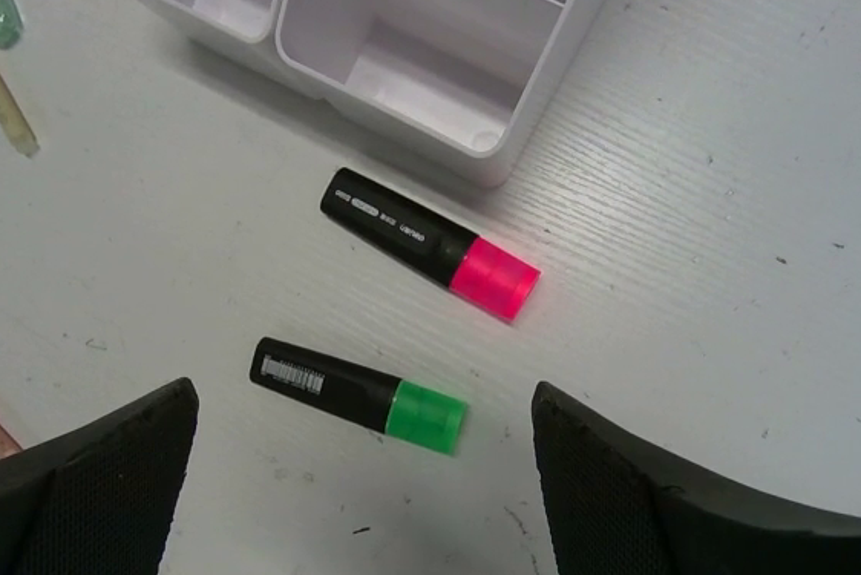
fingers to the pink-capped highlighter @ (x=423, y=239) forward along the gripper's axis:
118 millimetres
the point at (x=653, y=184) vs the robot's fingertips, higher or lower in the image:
higher
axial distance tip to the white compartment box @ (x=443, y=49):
187 millimetres
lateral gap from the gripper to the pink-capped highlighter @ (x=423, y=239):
21 millimetres right
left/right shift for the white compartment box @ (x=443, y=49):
30 millimetres right
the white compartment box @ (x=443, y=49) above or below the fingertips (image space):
above
